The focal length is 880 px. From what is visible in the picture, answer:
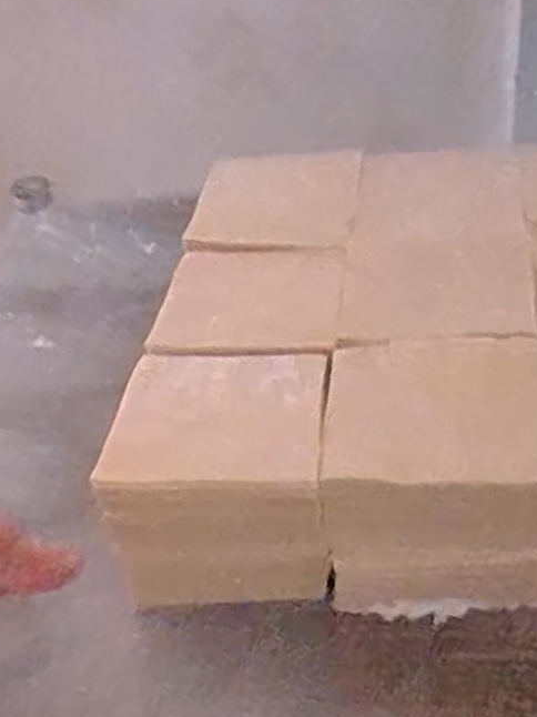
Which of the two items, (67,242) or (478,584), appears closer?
(478,584)

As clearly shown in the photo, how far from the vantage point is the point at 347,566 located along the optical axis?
324mm

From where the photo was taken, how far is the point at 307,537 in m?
0.320

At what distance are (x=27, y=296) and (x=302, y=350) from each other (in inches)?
8.18

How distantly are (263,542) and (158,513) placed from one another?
0.041m

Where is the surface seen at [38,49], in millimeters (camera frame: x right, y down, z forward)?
(-320, -427, 1258)

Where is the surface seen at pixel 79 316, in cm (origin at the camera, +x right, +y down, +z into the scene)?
(-10.5, -2.2, 49.3)

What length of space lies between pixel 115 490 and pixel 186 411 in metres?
0.043

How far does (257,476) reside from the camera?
0.309 meters

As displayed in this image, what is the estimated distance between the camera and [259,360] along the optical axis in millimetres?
355

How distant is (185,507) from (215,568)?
0.032m

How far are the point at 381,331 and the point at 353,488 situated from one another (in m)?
0.084

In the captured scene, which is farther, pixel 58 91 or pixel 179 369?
pixel 58 91

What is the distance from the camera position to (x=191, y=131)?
1.257m

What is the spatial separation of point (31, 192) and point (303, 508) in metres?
0.326

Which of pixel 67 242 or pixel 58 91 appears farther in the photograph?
pixel 58 91

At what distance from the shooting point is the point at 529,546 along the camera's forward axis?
1.011 feet

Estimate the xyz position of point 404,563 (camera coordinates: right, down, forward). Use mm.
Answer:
(50, 76, 320)

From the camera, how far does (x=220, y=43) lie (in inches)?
43.80

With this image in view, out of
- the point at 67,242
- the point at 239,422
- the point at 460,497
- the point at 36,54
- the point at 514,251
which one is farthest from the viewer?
the point at 36,54

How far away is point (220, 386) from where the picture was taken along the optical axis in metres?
0.345

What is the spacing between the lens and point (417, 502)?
301 mm

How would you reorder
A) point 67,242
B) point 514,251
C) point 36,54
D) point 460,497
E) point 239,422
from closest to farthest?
point 460,497 < point 239,422 < point 514,251 < point 67,242 < point 36,54
